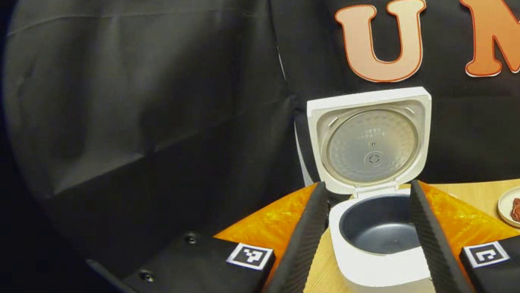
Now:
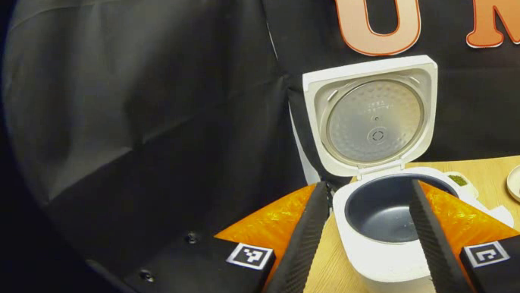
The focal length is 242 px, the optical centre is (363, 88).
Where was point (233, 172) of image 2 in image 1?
[237, 184]
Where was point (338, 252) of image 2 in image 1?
[330, 265]
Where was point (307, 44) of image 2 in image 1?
[314, 67]
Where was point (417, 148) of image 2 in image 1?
[411, 171]
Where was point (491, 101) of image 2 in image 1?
[487, 127]
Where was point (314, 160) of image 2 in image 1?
[315, 176]
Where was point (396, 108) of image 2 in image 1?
[391, 135]
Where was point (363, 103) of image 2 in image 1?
[361, 130]
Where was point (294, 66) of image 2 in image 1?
[301, 88]
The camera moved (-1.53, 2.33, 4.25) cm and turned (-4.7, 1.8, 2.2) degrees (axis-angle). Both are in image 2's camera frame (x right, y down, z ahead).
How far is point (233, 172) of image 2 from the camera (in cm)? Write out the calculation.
Match in image 1: (237, 184)
Lens distortion: too large to triangulate
Depth by eye ≈ 65.6 cm
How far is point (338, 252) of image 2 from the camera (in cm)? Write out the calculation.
Match in image 1: (330, 265)
Lens distortion: too large to triangulate
Depth by eye ≈ 41.4 cm
